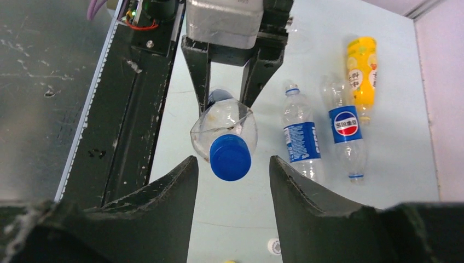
Q: Would a rule saying the gripper must be to the left of the white bottle cap at pixel 273,241, in the camera's view, be satisfied?
(1) yes (2) no
A: (1)
Q: Rejecting the object shown higher in the frame, which of the white bottle cap at pixel 273,241 or the blue cap at pixel 229,152 would be chosen?
(1) the blue cap (2) the white bottle cap
A: (2)
